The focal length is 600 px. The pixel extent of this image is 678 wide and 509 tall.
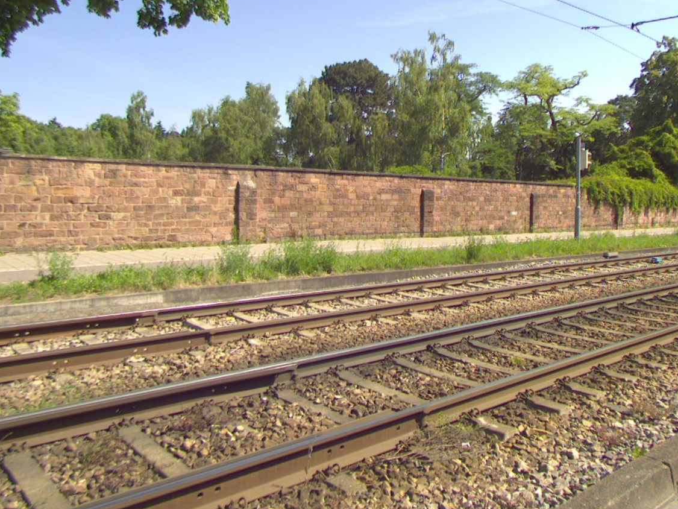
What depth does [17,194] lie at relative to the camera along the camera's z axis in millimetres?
12505

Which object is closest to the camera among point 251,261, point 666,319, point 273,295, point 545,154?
point 666,319

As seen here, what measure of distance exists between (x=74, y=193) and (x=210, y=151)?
2276 inches

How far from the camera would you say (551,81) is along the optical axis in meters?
50.8

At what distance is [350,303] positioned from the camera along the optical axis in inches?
362

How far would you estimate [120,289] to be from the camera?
8399 millimetres

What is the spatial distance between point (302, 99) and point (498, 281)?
42836mm

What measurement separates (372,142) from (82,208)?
121ft

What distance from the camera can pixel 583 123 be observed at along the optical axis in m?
49.9

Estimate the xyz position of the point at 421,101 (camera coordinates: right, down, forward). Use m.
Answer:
(6.08, -10.83, 43.35)

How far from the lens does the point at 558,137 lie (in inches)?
1949

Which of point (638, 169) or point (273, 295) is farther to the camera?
point (638, 169)

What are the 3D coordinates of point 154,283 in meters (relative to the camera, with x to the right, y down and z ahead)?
(-2.68, 0.41, 8.75)

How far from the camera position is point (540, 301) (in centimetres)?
933

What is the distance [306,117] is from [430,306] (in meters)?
46.1

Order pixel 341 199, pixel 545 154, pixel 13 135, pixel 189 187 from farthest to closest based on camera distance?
pixel 13 135, pixel 545 154, pixel 341 199, pixel 189 187

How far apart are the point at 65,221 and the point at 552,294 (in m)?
10.2

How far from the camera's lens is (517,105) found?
190 ft

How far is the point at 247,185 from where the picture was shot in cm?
1611

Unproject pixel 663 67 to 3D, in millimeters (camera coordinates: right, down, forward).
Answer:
(34542, -19177, 62589)

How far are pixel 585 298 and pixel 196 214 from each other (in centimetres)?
955

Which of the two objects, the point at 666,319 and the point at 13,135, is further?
the point at 13,135

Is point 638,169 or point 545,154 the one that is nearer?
point 638,169
